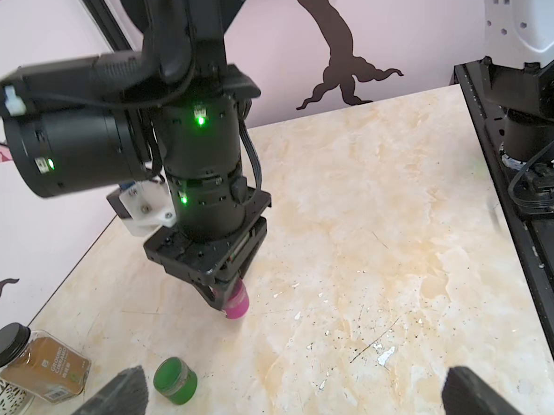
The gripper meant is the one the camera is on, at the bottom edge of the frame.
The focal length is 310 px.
* **forward reach from the fingertips to the spice jar at column 32, row 360 (cm):** 17
* **the lid at column 4, row 346 fingertip range (cm):** 39
